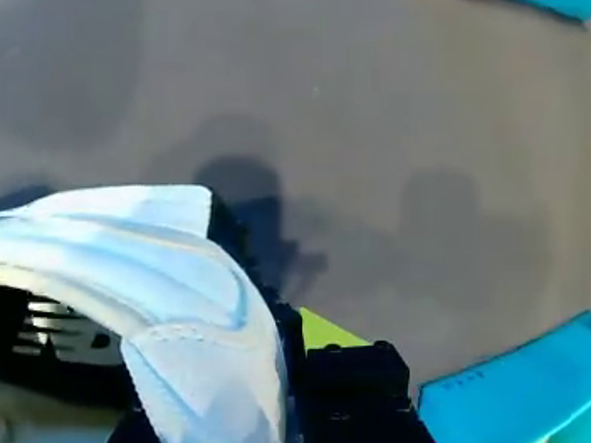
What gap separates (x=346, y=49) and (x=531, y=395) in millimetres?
371

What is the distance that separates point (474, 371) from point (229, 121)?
0.357m

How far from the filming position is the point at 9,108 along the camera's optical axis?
221 mm

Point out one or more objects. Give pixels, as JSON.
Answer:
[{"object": "shoe", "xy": [46, 271]}]

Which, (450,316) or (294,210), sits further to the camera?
(450,316)

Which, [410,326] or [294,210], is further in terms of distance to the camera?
[410,326]

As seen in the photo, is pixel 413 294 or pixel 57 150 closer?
pixel 57 150

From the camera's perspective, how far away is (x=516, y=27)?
0.286 meters

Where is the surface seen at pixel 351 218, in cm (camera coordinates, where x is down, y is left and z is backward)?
(-0.2, -4.6, -28.6)

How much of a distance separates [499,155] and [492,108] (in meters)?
0.046

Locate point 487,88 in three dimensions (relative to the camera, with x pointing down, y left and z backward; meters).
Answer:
(-0.123, -0.190, -0.289)

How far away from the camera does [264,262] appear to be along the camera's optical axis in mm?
280

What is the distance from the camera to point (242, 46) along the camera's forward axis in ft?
0.815

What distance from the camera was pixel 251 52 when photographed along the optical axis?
25.0 cm

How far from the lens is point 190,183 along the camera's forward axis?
0.853 feet

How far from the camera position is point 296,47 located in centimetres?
25.5

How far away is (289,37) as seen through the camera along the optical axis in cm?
25.3

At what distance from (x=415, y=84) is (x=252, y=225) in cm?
18.2
